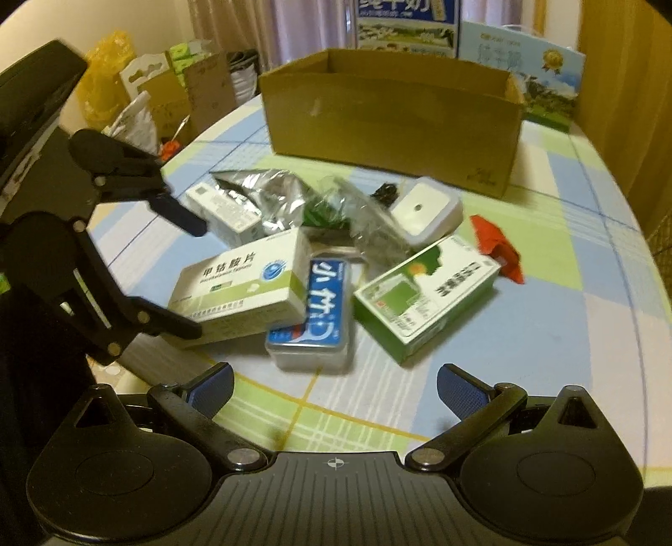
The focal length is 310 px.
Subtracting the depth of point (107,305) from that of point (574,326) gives 101 millimetres.
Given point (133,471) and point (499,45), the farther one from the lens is point (499,45).
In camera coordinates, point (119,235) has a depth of 347 millimetres.
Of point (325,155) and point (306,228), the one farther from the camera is point (325,155).
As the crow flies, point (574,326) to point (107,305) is 340 millimetres.
